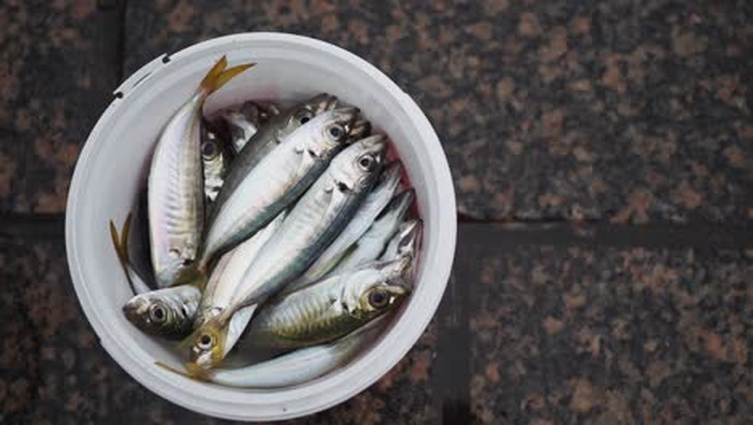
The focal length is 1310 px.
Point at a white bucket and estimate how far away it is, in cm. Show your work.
Position in the image: (127, 171)
Opposite edges: (76, 284), (430, 126)
Size in pixels = sqrt((430 - 76)^2 + (284 - 126)^2) = 388 px
Real size: about 25.5 cm
Distance = focal length * real size / size in pixels = 1310 * 25.5 / 388 = 86.1 cm
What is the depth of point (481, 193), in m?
0.978
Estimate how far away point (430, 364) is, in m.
0.957
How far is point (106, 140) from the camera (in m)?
0.865
